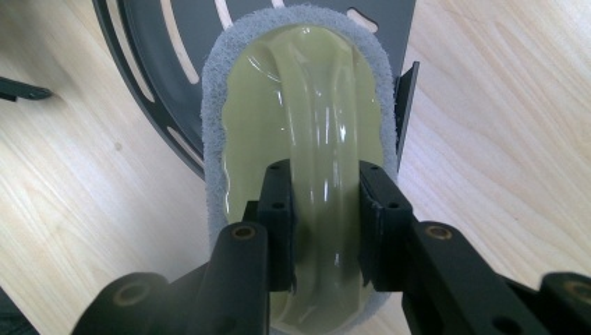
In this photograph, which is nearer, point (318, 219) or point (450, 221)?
point (318, 219)

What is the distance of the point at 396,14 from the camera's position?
0.214 metres

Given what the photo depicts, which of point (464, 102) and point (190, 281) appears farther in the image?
point (464, 102)

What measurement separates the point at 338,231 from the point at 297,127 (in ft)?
0.106

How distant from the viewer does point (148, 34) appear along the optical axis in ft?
0.733

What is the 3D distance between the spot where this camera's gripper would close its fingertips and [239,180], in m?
0.032

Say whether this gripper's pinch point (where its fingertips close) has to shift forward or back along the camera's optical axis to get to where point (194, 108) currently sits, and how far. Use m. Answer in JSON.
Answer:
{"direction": "forward", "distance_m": 0.114}

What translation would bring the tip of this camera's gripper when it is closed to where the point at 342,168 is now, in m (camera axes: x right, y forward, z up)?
(0.005, -0.024, 0.006)

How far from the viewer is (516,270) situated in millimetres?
223

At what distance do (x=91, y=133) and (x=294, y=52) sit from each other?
0.693 ft

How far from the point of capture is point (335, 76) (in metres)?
0.093

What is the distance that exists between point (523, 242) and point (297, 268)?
21.5cm

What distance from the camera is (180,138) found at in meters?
0.221

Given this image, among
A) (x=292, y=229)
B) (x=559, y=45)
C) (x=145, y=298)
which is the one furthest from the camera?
(x=559, y=45)

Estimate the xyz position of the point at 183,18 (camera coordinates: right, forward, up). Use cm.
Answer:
(-8.3, 22.3, 10.9)

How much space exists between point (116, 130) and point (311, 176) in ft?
0.674

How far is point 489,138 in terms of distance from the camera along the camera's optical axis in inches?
8.57

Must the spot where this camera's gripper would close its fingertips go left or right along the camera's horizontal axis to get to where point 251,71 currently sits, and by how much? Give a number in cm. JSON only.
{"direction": "left", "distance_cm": 2.4}

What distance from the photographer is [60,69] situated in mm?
232

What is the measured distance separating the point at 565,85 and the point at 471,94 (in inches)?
2.52

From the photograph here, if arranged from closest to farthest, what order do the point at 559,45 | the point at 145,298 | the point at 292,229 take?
the point at 145,298
the point at 292,229
the point at 559,45

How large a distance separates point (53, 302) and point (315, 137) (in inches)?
11.06

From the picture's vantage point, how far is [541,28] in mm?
210

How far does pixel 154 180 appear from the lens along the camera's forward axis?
0.233m

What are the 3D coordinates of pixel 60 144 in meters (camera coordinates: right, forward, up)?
(-0.184, 0.235, 0.018)

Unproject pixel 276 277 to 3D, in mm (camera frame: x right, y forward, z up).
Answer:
(-5, 79, -29)

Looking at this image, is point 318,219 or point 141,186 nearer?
point 318,219
